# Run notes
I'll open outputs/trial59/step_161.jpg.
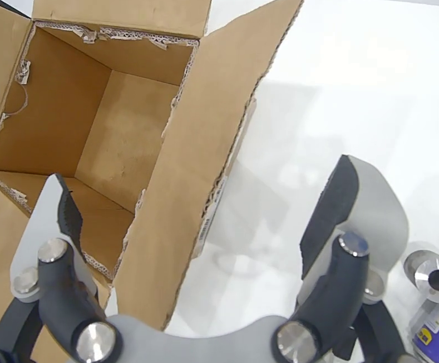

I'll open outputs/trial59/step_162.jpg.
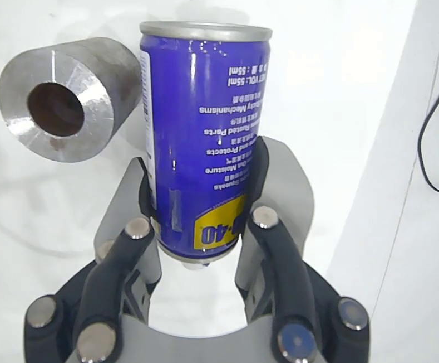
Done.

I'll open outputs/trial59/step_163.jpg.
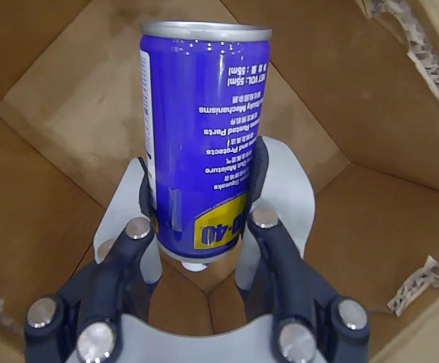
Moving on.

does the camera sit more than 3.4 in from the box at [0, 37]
yes
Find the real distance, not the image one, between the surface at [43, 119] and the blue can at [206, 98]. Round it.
about 9 in
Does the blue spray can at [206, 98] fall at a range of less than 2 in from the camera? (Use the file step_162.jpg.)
no
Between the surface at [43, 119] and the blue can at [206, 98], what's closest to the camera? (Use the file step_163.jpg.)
the blue can at [206, 98]
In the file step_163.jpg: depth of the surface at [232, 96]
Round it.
about 3 in
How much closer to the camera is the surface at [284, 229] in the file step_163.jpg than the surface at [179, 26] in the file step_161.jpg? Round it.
5 in
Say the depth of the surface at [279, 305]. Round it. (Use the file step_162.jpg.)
about 3 in
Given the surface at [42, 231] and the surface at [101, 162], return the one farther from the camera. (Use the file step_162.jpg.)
the surface at [42, 231]
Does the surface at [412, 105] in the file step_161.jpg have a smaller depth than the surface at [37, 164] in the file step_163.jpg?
no
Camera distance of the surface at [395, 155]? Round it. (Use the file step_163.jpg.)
about 8 in
